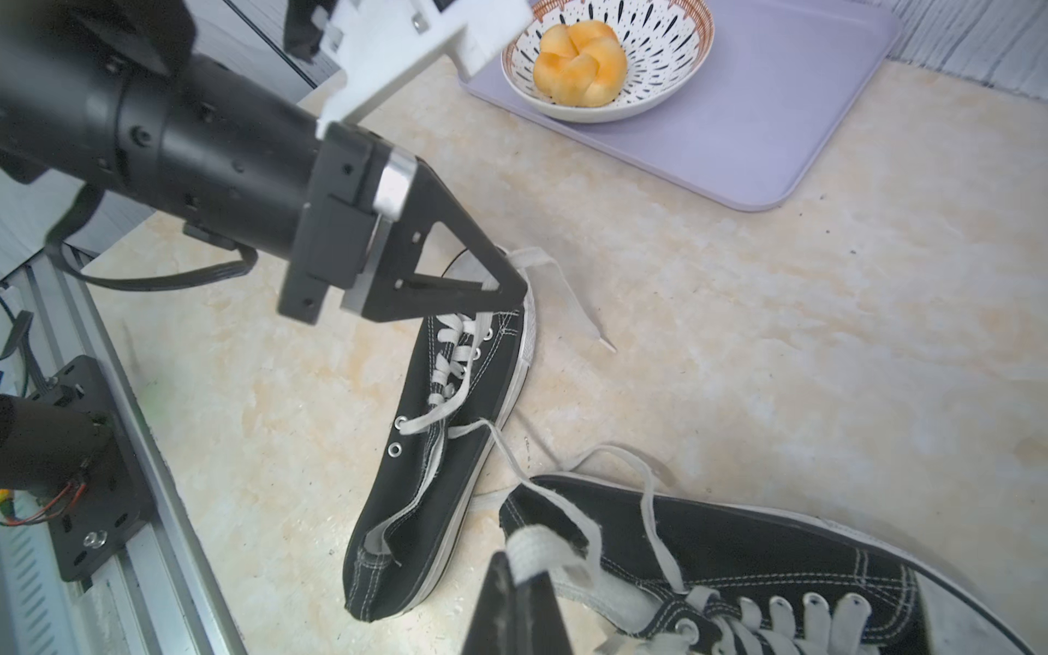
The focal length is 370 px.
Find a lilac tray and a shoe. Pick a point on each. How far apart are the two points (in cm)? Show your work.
Lilac tray: pixel (733, 140), depth ≈ 32.4 cm
Shoe: pixel (475, 353), depth ≈ 26.0 cm
Difference in the image plane ≈ 28.2 cm
Depth difference = 32.4 − 26.0 = 6.4 cm
Total distance = √(difference in the image plane² + depth difference²) = √(28.2² + 6.4²) = 28.9 cm
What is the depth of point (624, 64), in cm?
34.4
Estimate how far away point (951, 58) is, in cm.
32.6
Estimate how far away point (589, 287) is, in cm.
29.8
